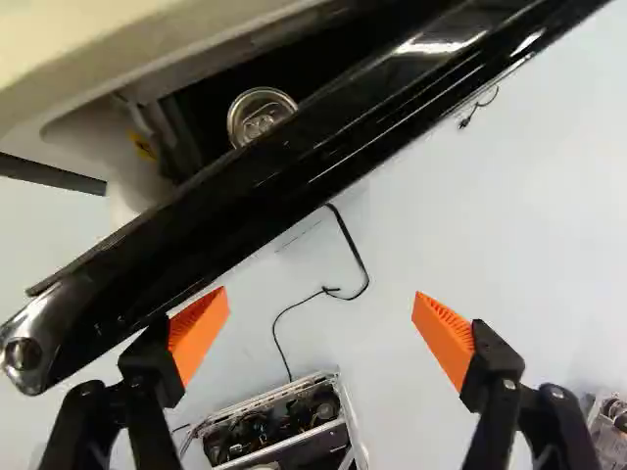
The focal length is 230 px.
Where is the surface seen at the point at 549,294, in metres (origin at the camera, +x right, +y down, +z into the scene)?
(0.991, 0.204, 1.018)

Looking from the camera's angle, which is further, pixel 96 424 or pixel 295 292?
pixel 295 292

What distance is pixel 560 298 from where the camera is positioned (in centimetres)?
102.3

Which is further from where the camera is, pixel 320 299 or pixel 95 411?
pixel 320 299

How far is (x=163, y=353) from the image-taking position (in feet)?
0.371

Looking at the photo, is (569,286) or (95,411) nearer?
(95,411)

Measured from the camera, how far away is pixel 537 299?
101.4 cm

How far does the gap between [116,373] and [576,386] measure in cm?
192.1

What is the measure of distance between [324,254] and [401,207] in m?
0.364

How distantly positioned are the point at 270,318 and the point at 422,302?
2.656 ft

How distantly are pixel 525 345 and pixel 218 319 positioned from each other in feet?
4.385

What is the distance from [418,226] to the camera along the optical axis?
958 mm

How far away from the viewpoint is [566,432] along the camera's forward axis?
0.276 feet

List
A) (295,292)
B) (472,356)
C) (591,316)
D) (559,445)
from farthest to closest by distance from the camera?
(591,316) > (295,292) > (472,356) > (559,445)

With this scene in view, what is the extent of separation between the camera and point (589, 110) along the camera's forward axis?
100.1 centimetres

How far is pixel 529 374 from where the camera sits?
1.032 meters

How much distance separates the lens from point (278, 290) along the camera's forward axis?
2.946 feet

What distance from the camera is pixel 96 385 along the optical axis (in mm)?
101

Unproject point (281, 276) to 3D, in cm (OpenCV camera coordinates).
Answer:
(-16.2, 11.1, 89.7)

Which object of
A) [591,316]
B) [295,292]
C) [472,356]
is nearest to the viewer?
[472,356]

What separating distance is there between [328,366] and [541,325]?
953mm

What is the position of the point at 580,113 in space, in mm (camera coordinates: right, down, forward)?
(1141, -603, 998)

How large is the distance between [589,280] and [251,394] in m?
1.546
